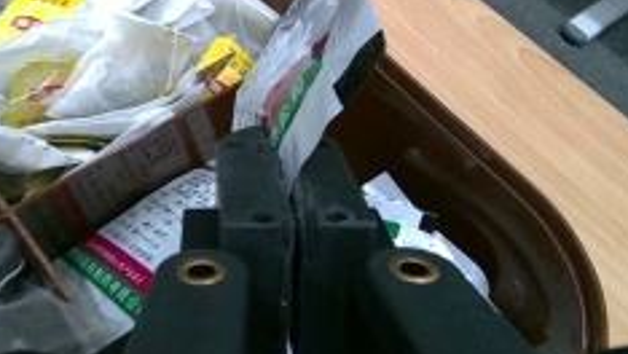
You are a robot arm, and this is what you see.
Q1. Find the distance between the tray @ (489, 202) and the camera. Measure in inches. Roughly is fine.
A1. 8

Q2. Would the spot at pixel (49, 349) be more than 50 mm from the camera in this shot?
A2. yes

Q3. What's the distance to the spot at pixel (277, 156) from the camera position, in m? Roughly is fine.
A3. 0.10

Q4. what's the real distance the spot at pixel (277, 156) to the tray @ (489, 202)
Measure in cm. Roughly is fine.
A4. 12

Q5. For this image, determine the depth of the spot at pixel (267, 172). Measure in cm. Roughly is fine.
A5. 9

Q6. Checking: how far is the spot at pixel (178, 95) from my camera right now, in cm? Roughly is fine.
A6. 18

